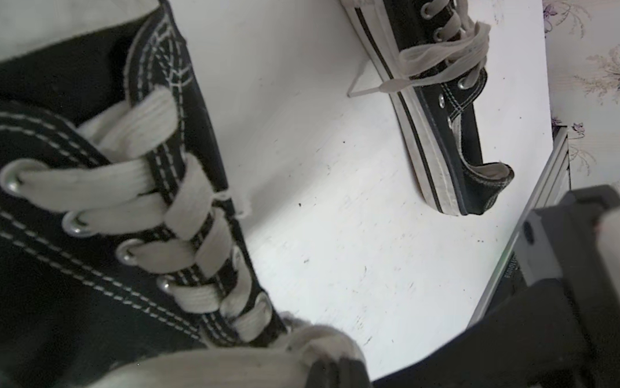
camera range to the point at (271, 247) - 196 mm
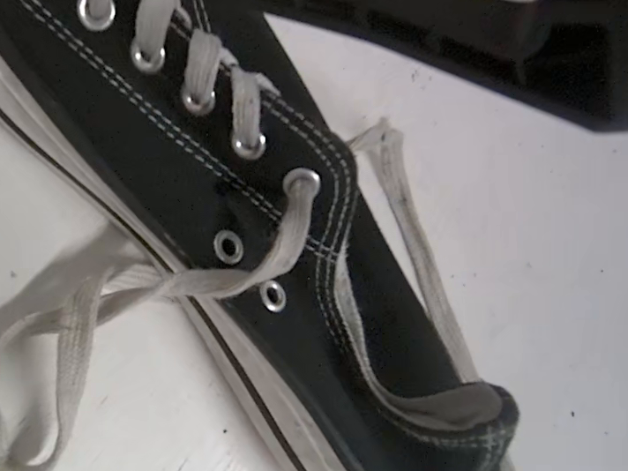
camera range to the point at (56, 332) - 155 mm
